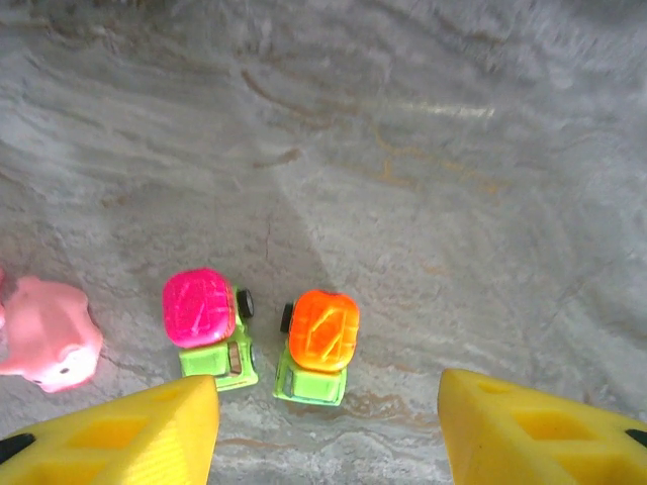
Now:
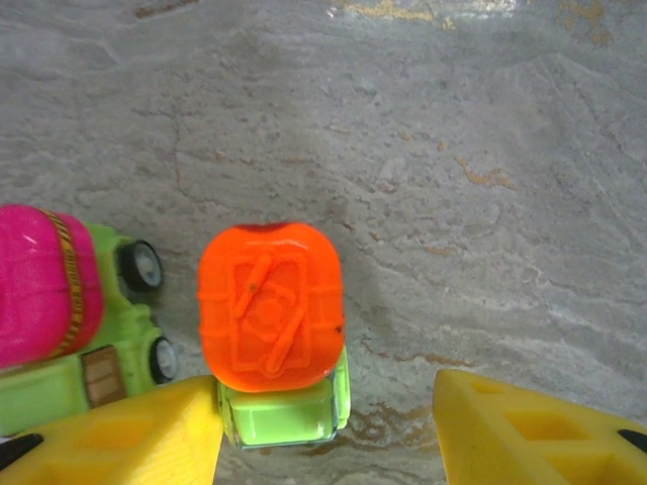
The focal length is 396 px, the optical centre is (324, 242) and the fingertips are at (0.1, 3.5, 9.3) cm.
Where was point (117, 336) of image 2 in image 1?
[237, 338]
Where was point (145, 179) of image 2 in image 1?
[248, 253]
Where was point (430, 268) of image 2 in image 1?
[400, 316]
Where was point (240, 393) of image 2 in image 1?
[301, 367]
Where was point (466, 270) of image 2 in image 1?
[420, 318]
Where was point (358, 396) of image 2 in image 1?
[355, 385]
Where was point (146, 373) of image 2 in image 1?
[248, 359]
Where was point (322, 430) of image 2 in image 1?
[333, 397]
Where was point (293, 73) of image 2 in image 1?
[334, 204]
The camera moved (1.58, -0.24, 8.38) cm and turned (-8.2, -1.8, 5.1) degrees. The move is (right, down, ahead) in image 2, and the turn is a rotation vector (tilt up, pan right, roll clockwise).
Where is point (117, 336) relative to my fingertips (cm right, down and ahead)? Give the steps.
Match in image 1: (237, 338)
Lens distortion: small
With the camera's turn undone = (237, 338) rotated by (8.2, 1.8, -5.1) degrees = (258, 286)
Shift in x = 258 - 117 = 141 px
Pixels from centre = 258 - 324 = -66 px
Depth = (focal length * move right - pixels from centre * move ahead) / shift = (396 * 1.58 - (-66) * 8.38) / 141 = (625.68 - (-553.08)) / 141 = 1178.76 / 141 = 8.4 cm
Right of the camera = (x - centre x) * depth / focal length = (117 - 324) * 8.4 / 396 = -4.4 cm
Down from the camera = (y - centre y) * depth / focal length = (336 - 242) * 8.4 / 396 = 2.0 cm
Offset = (right, down, depth) - fingertips = (-4.4, 2.0, 8.4) - (0.1, 3.5, 9.3) = (-4.5, -1.5, -0.9) cm
Between the fingers? no
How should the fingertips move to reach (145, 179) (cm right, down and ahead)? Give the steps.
Match in image 1: (248, 253)
Lens distortion: small
With the camera's turn undone = (248, 253) rotated by (8.2, 1.8, -5.1) degrees = (259, 202)
Shift in x = 259 - 145 = 114 px
Pixels from centre = 259 - 324 = -65 px
Depth = (focal length * move right - pixels from centre * move ahead) / shift = (396 * 1.58 - (-65) * 8.38) / 114 = (625.68 - (-544.7)) / 114 = 1170.38 / 114 = 10.3 cm
Right of the camera = (x - centre x) * depth / focal length = (145 - 324) * 10.3 / 396 = -4.7 cm
Down from the camera = (y - centre y) * depth / focal length = (179 - 242) * 10.3 / 396 = -1.6 cm
Offset = (right, down, depth) - fingertips = (-4.7, -1.6, 10.3) - (0.1, 3.5, 9.3) = (-4.8, -5.1, 1.0) cm
Between the fingers? no
